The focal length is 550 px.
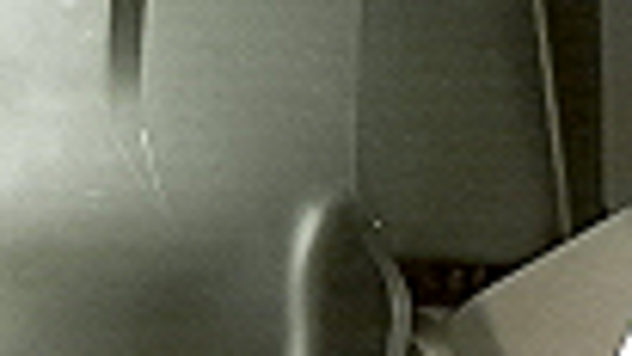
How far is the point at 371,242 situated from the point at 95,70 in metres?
0.158

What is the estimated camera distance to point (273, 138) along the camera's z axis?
11.40 inches

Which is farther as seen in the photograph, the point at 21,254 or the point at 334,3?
the point at 334,3

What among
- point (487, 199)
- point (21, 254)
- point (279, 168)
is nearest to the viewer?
point (21, 254)

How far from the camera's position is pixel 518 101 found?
0.417 metres

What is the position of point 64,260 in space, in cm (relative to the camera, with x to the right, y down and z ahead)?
(-11.3, 3.8, 23.5)

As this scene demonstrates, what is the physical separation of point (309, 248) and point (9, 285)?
0.145 meters

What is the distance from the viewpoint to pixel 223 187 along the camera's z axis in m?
0.274

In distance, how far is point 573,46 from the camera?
1.393 feet

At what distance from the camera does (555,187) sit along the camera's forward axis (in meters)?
0.419

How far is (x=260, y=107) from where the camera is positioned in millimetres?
288

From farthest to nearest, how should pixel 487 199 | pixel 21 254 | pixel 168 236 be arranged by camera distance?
pixel 487 199, pixel 168 236, pixel 21 254

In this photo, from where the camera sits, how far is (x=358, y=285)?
0.275 metres

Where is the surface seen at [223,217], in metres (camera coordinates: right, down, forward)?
(-0.047, 0.020, 0.273)

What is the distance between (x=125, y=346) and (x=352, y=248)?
120 millimetres

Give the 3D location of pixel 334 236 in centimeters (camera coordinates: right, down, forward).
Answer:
(0.9, 3.0, 28.9)

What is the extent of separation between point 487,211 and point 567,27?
0.507 feet

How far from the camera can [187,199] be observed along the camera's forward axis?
26.5cm

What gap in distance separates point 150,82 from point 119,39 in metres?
0.025

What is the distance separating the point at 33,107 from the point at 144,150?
53mm

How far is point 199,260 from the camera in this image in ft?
0.869

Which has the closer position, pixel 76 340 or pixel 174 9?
pixel 76 340

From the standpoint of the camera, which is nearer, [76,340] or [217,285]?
[76,340]
